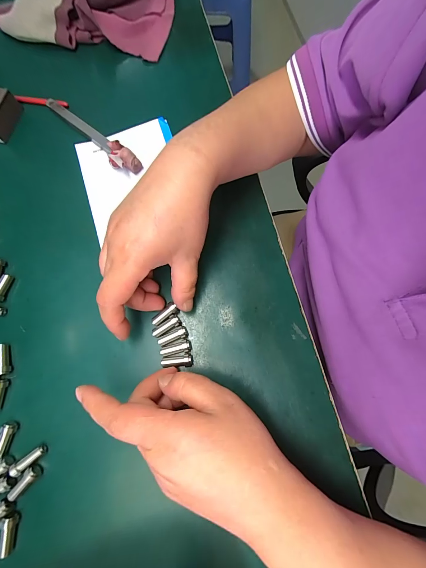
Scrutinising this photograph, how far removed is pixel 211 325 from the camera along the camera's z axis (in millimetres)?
247

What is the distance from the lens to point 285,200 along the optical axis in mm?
583

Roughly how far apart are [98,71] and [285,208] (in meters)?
0.40

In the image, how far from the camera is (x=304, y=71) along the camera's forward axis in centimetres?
25.7

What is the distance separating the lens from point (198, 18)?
0.36 metres

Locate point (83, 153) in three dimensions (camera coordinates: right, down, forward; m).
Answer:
(-0.144, -0.144, 0.297)

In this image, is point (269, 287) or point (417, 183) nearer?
point (417, 183)

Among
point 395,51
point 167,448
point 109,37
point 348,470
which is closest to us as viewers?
point 167,448

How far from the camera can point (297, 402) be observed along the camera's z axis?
9.07 inches

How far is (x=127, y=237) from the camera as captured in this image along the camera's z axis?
7.18 inches

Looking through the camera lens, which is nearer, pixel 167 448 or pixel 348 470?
pixel 167 448

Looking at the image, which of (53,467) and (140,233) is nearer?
(140,233)

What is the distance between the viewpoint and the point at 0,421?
0.755ft

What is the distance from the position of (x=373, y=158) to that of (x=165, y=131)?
22.1 cm

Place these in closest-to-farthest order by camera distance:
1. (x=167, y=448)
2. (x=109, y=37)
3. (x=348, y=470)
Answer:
(x=167, y=448)
(x=348, y=470)
(x=109, y=37)

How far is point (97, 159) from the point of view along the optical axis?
297mm

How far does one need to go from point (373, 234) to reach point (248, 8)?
1.20 metres

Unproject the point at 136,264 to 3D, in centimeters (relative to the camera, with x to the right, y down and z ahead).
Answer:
(-5.3, -1.3, 18.5)

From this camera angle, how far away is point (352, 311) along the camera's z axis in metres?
0.21

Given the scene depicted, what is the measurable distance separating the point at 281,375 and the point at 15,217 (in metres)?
0.31

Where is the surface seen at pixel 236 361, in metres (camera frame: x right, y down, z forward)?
(0.021, 0.069, 0.240)

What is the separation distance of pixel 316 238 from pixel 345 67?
135 mm

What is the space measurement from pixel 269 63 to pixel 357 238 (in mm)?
1649
